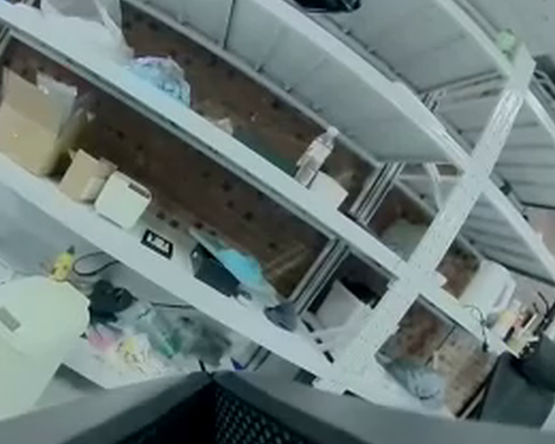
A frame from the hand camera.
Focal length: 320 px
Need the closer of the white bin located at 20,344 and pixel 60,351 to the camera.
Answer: the white bin located at 20,344
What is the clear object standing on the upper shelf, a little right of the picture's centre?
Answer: A plastic bottle
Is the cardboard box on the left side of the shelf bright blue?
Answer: No, the cardboard box on the left is brown.
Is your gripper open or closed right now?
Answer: I can't tell, because no fingers or jaws are clearly visible in this view.
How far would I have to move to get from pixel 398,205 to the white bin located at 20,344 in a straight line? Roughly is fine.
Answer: 1.7 meters
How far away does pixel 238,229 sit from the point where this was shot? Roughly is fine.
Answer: 1.5 meters
